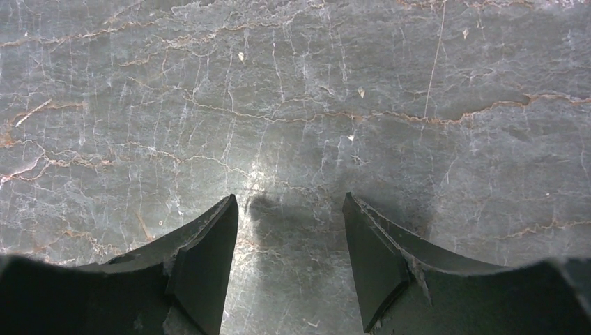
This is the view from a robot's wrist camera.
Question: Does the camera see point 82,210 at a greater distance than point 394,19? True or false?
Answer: True.

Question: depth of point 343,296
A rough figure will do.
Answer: Approximately 0.15 metres.

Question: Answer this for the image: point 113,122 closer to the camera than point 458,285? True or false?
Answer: False.

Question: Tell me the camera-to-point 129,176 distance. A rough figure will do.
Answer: Approximately 0.19 metres.

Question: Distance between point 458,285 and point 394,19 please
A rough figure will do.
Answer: Approximately 0.15 metres.

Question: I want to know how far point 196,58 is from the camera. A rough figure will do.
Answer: Approximately 0.18 metres.

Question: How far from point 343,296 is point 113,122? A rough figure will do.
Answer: Approximately 0.17 metres.

